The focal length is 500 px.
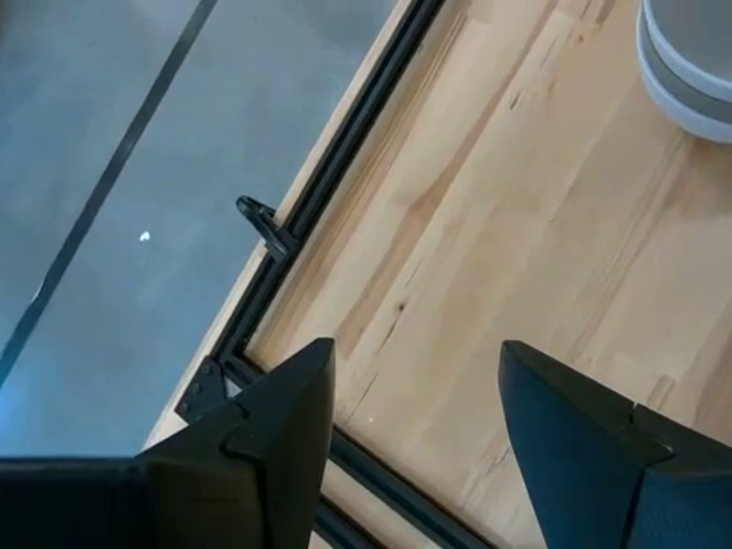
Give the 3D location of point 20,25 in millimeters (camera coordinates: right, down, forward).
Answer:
(-1501, -1084, 2183)

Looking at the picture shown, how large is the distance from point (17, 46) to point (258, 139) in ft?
4.580

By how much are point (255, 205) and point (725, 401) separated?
1.313ft

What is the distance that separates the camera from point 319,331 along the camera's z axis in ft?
1.451

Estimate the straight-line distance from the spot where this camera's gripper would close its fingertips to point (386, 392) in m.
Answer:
0.313

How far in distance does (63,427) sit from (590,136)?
1.990 meters

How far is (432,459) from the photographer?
15.36 inches

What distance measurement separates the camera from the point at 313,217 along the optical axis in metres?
0.455

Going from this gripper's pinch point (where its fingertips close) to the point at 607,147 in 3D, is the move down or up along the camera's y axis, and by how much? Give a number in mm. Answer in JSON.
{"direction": "up", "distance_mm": 119}

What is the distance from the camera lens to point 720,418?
32.3 centimetres

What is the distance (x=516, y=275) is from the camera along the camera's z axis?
38.8cm

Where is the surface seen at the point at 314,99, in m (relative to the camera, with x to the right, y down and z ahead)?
(-0.159, -0.546, 1.555)

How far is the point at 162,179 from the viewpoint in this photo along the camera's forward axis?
1.746 metres

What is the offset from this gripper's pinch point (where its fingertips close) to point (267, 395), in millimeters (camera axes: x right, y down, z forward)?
(-29, -1, -31)

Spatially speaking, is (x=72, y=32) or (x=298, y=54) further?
(x=72, y=32)

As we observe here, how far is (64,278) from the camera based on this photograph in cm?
187.5

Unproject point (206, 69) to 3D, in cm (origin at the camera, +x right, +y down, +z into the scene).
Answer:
(-55.6, -71.7, 174.2)

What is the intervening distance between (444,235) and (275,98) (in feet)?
4.489

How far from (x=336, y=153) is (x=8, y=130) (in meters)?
2.286

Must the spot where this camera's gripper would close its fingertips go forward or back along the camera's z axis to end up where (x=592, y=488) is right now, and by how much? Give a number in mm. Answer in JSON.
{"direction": "back", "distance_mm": 42}

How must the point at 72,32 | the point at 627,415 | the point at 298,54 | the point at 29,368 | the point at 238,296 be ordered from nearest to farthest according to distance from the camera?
the point at 627,415
the point at 238,296
the point at 298,54
the point at 29,368
the point at 72,32

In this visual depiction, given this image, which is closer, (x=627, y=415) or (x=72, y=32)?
(x=627, y=415)

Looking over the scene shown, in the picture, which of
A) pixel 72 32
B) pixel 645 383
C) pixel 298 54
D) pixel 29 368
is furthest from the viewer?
pixel 72 32

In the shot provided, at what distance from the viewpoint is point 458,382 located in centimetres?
39.2

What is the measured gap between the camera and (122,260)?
1771 mm

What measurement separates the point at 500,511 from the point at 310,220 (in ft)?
0.947

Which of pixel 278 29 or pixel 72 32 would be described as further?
pixel 72 32
